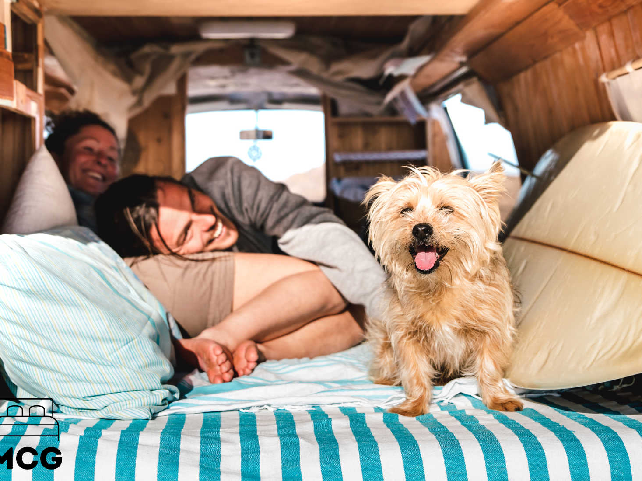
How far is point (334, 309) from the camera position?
2.31 m

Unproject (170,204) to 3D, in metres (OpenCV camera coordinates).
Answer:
(-0.73, -0.17, 2.51)

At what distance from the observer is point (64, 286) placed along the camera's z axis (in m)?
1.48

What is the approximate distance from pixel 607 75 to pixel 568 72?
338mm

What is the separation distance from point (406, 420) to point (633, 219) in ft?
2.85

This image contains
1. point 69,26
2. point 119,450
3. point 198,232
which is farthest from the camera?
point 69,26

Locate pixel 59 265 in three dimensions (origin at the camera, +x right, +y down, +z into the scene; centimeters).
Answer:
(-79, 7, 157)

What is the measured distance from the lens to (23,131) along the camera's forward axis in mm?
2125

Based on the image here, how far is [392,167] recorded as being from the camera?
5.13 m

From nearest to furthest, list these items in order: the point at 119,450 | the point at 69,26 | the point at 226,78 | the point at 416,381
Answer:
the point at 119,450 < the point at 416,381 < the point at 69,26 < the point at 226,78

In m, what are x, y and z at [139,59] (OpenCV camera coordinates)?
(-1.53, -1.53, 4.41)

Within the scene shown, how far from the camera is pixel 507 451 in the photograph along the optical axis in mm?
1236

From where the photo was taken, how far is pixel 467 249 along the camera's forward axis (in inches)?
59.6

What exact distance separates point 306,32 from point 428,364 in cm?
360

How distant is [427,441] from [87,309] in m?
0.98

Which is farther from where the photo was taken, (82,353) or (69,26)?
(69,26)

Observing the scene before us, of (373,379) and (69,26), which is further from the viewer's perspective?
(69,26)

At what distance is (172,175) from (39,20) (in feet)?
9.47

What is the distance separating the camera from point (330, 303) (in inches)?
89.3

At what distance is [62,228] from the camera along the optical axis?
2009mm

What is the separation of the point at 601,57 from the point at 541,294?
1.08m

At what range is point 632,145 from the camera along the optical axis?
1672mm

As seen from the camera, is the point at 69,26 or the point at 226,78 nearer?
the point at 69,26
